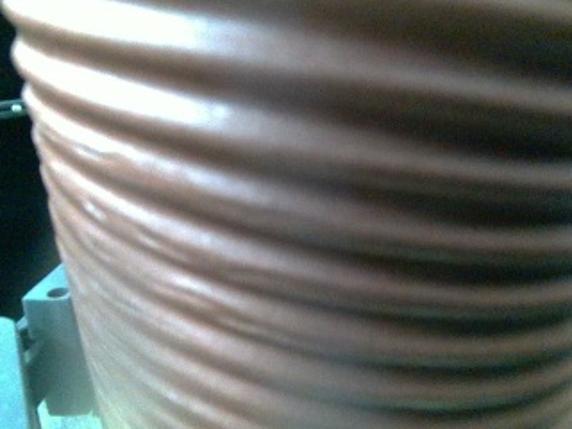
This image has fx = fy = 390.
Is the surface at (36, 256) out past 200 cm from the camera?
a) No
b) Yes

a)

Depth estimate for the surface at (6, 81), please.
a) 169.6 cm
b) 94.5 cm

b)

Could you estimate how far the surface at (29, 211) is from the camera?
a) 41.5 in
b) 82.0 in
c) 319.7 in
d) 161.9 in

a)

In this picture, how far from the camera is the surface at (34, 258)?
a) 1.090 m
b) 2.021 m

a)

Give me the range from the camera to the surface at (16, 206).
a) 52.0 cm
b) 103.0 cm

b)

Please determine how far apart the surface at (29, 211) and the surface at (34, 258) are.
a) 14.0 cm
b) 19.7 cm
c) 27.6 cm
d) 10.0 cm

a)

